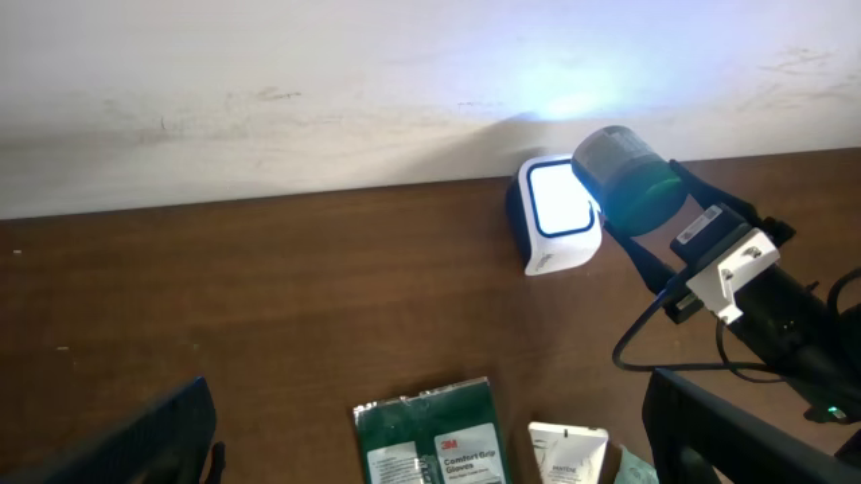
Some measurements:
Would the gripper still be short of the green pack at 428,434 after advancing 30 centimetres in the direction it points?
No.
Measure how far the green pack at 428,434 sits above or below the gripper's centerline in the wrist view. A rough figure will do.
Down 29 centimetres.
